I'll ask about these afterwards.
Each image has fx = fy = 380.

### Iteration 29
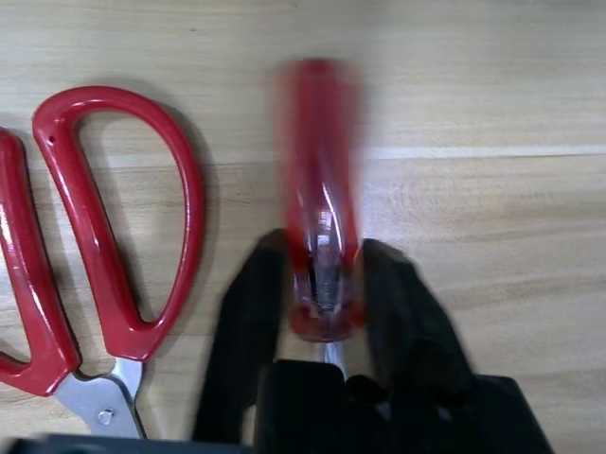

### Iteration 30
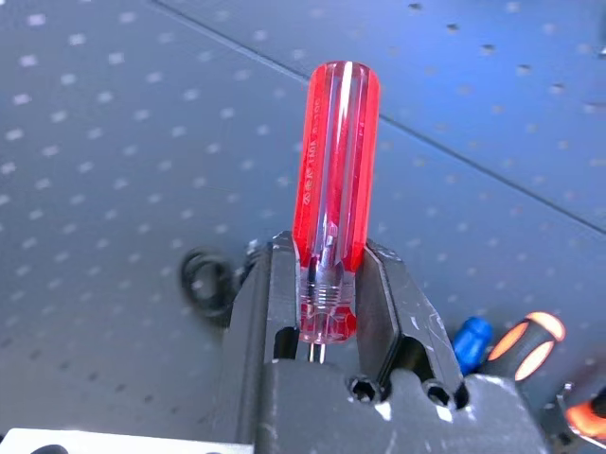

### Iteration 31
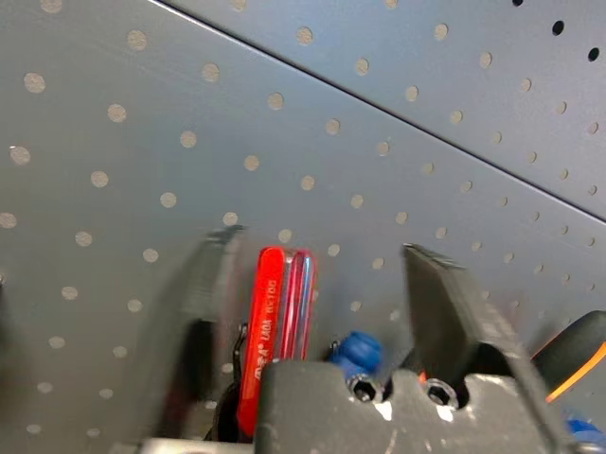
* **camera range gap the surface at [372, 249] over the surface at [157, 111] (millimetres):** 45
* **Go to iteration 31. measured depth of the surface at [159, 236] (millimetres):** 151
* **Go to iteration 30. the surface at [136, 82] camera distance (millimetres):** 228
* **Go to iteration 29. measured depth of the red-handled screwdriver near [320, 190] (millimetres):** 103
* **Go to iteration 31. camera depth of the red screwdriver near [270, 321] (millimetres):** 124
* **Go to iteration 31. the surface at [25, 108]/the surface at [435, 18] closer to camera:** surface at [25, 108]
